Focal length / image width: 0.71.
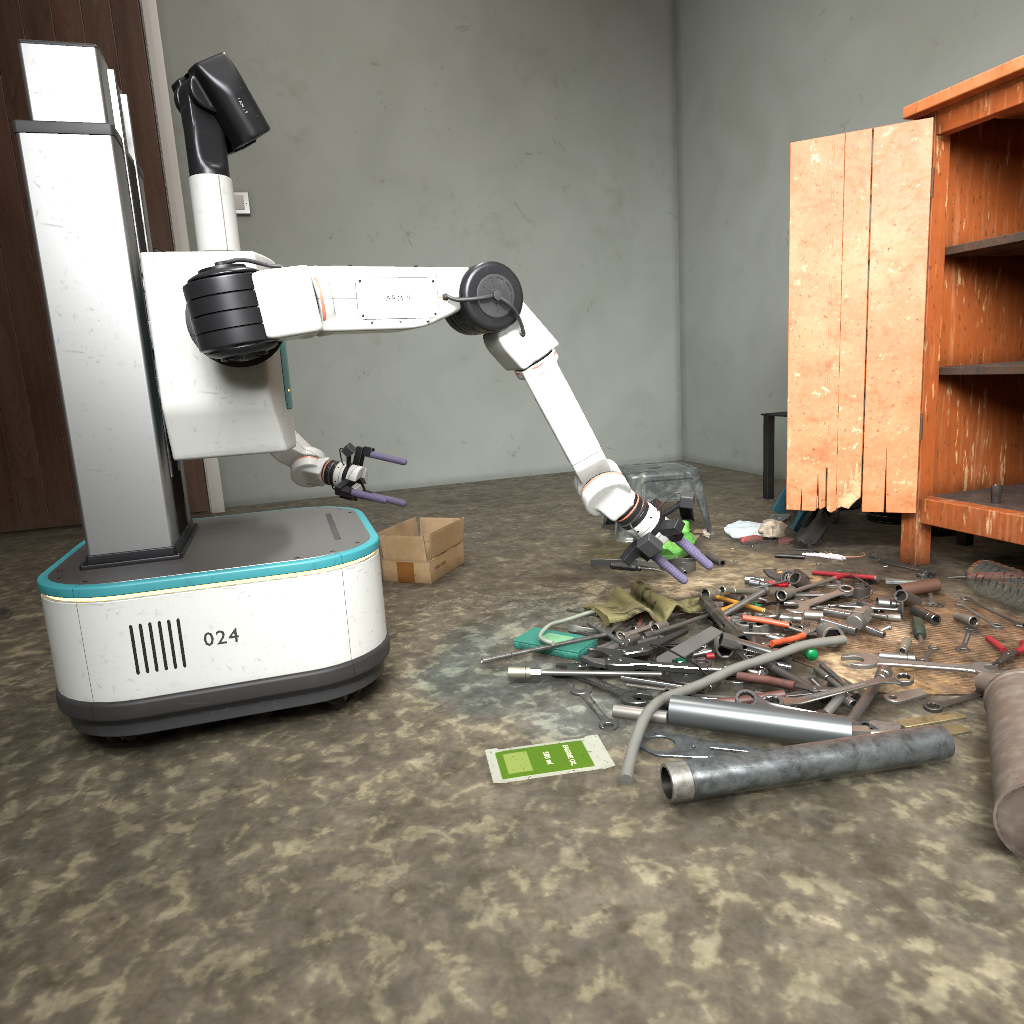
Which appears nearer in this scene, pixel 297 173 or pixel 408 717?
pixel 408 717

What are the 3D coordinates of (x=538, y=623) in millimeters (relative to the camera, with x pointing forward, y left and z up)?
(1512, -54, -228)

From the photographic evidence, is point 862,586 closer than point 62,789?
No

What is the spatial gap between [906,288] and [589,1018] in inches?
62.87

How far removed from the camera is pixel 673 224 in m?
3.60

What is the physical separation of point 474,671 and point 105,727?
566 millimetres

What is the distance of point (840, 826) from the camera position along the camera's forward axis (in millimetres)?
811

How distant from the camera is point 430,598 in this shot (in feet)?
5.66

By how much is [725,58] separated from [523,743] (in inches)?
125.13

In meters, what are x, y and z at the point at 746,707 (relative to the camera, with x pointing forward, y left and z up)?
(1.008, -0.320, -0.267)

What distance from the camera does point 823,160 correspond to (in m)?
1.66

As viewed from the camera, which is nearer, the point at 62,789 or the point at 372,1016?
the point at 372,1016

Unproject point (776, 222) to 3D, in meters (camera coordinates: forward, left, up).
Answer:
(2.924, -1.046, 1.145)

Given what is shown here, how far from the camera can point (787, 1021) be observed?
0.58m

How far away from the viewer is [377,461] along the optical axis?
3361 millimetres

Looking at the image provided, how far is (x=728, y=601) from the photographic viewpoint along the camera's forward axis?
1517 mm

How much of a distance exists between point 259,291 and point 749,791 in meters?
0.88

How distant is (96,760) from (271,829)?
1.197 feet

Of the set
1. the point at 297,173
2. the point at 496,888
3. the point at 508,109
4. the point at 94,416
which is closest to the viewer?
the point at 496,888

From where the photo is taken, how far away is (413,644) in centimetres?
143.7

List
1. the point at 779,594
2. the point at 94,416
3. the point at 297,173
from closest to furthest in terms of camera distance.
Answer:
the point at 94,416 → the point at 779,594 → the point at 297,173

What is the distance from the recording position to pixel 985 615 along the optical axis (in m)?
1.40

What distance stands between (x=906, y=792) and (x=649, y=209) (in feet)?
10.60
